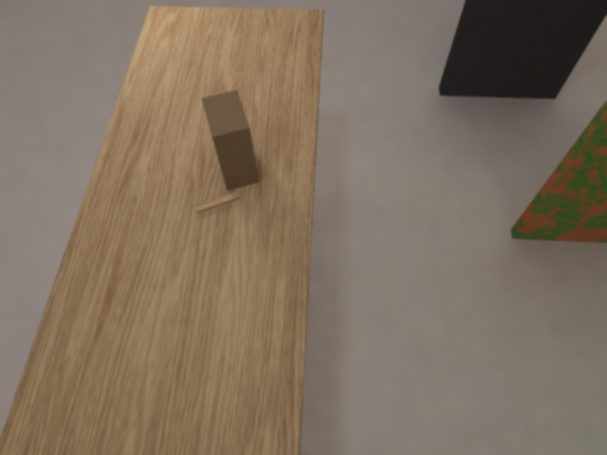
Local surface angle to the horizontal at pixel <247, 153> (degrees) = 90
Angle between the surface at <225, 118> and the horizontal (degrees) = 0
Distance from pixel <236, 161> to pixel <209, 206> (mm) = 121
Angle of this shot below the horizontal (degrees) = 60
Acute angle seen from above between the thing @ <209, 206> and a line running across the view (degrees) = 23
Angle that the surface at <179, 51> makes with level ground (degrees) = 0
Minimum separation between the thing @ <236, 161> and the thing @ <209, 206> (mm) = 14
